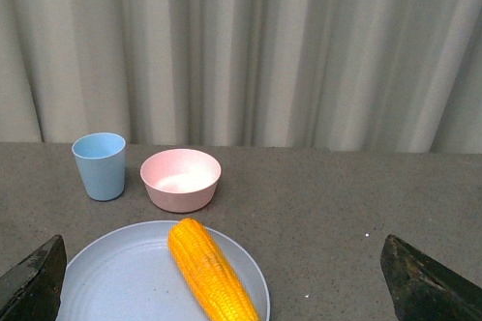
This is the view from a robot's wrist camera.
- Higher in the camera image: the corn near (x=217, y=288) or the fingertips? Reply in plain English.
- In the camera image, the fingertips appear higher than the corn near (x=217, y=288).
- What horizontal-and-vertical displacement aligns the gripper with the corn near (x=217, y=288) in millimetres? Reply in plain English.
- The sideways and vertical offset from the gripper's axis to the corn near (x=217, y=288) is 24 mm right and 233 mm down.
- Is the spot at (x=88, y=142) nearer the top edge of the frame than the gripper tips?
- Yes.
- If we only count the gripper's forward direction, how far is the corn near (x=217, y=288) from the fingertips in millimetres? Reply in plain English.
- The remaining forward travel before the fingers are even with the corn near (x=217, y=288) is 190 mm.
